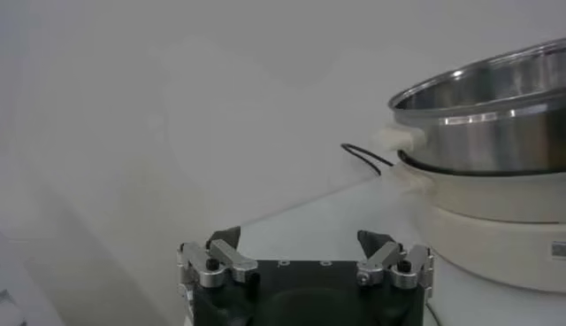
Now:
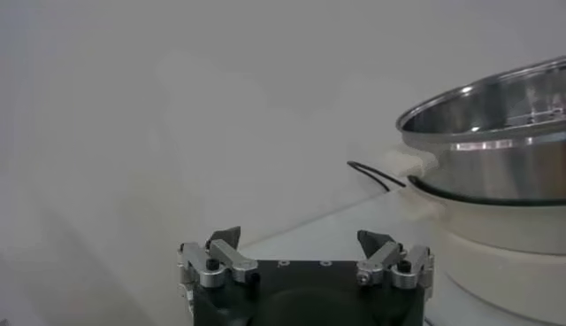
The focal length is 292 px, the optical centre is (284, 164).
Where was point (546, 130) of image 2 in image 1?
[529, 102]
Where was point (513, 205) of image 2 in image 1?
[496, 176]
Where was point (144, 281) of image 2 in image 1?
[139, 260]
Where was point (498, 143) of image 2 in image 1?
[483, 116]
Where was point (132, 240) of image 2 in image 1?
[126, 220]
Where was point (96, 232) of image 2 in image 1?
[91, 212]
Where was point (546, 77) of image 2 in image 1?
[533, 62]
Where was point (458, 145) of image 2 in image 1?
[446, 120]
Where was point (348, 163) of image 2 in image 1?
[341, 145]
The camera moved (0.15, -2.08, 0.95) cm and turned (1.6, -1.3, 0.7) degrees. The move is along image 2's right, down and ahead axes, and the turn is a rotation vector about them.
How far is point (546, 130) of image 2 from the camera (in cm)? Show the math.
Match in image 1: (529, 102)
Lens distortion: small
Without the rotation = (529, 102) rotated by (-1.6, 1.3, -0.7) degrees = (538, 106)
Disparity in y = 106 − 130 = -24 px
Pixels from centre = 106 − 164 = -58 px
Depth = (focal length × move down − pixels from centre × move ahead) / disparity = (292 × (-2.08) − (-58) × 0.95) / (-24) = (-607.36 − (-55.1)) / (-24) = -552.26 / (-24) = 23.0 cm
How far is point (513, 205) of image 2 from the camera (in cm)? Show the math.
Match in image 1: (496, 176)
Lens distortion: small
Without the rotation = (496, 176) rotated by (-1.6, 1.3, -0.7) degrees = (507, 182)
Disparity in y = 182 − 205 = -23 px
Pixels from centre = 182 − 164 = 18 px
Depth = (focal length × move down − pixels from centre × move ahead) / disparity = (292 × (-2.08) − 18 × 0.95) / (-23) = (-607.36 − 17.1) / (-23) = -624.46 / (-23) = 27.2 cm
